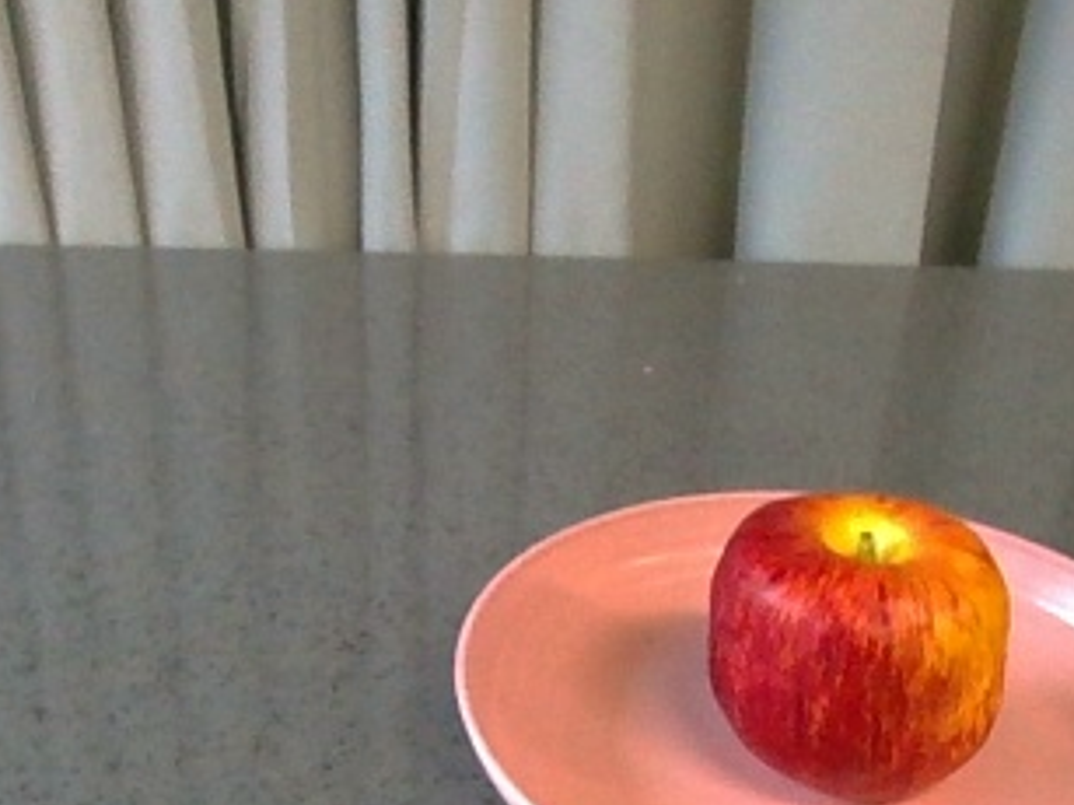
Operator: Measure the width of the apple from the image.
Robot: Approximately 0.07 m.
Operator: depth of the apple
Robot: Approximately 0.30 m.
